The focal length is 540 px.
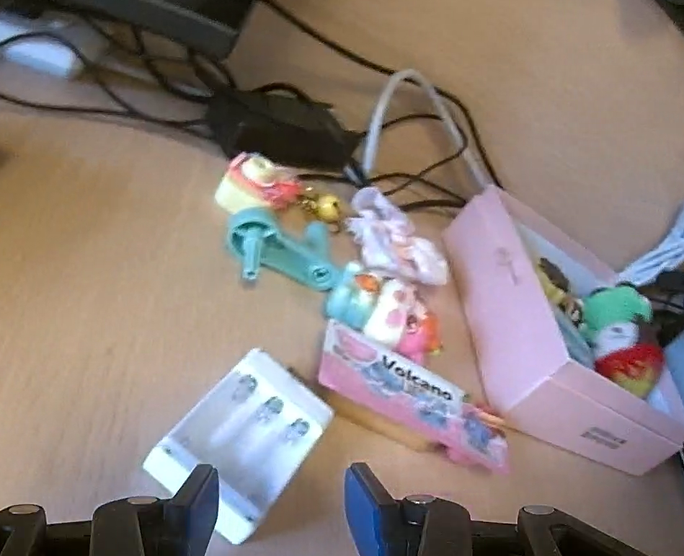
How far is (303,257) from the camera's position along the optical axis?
0.306 metres

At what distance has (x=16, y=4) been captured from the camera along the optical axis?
0.311m

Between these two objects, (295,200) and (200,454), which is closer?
(200,454)

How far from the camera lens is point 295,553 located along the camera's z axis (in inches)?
7.44

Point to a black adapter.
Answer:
[279, 125]

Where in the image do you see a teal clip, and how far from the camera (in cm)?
(279, 248), 30.2 cm

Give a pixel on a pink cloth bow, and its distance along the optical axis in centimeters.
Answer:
[398,237], 35.8 centimeters

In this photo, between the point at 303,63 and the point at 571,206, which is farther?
the point at 571,206

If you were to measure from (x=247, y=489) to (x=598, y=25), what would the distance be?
446 mm

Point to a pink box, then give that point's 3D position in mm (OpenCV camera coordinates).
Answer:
(531, 331), at (119, 31, 324)

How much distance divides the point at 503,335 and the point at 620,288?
0.162 m

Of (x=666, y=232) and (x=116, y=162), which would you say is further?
(x=666, y=232)

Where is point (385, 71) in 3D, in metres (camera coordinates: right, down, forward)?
(0.037, -0.161, 0.398)

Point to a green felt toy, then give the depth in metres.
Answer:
(615, 309), 0.416 metres

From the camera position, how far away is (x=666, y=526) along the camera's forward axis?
0.374 metres

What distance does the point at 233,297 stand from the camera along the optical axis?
273mm

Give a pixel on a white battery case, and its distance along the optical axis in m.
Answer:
(239, 439), 0.199 m

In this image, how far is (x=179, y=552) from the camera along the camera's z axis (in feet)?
0.288

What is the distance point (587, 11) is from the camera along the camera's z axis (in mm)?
386

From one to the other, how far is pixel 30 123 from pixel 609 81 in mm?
460

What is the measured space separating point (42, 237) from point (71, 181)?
51 millimetres

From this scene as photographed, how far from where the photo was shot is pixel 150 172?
0.309 metres

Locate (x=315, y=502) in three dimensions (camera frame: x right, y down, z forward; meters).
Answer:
(-0.010, 0.093, 0.211)
